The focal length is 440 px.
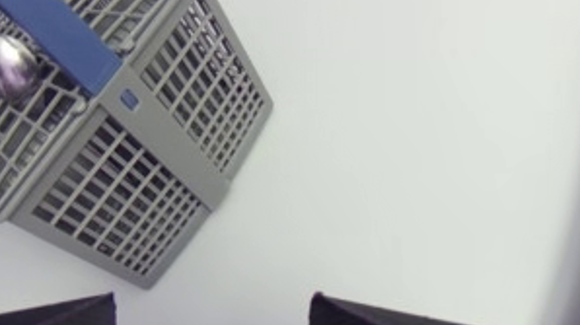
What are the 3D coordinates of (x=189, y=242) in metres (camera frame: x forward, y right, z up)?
(0.255, -0.059, -0.047)

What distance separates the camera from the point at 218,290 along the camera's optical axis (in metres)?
0.23

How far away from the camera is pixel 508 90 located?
0.24m

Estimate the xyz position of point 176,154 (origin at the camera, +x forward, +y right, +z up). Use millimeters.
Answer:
(215, -56, 4)

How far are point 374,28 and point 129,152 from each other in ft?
0.62

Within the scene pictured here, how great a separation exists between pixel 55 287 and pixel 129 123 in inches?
6.35

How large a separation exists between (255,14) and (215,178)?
161mm

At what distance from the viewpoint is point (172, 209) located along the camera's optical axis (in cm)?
23.5

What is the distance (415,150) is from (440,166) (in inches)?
0.69

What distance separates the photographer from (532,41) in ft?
0.83

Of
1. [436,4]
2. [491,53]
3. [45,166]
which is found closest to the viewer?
[45,166]

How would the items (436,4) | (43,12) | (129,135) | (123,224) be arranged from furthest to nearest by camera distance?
(436,4) > (123,224) > (129,135) > (43,12)

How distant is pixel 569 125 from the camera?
0.723 feet

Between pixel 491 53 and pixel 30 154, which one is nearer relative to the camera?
pixel 30 154

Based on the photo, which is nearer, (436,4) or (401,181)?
(401,181)

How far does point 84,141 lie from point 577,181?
24.6 centimetres

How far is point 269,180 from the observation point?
0.26m

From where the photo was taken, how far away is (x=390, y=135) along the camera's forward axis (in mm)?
252

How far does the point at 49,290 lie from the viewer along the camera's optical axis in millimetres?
267

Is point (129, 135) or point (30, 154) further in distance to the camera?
point (129, 135)

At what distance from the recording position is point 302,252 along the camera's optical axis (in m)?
0.23

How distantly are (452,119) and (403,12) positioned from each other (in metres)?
0.10

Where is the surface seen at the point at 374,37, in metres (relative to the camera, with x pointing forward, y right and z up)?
(0.293, 0.060, 0.085)
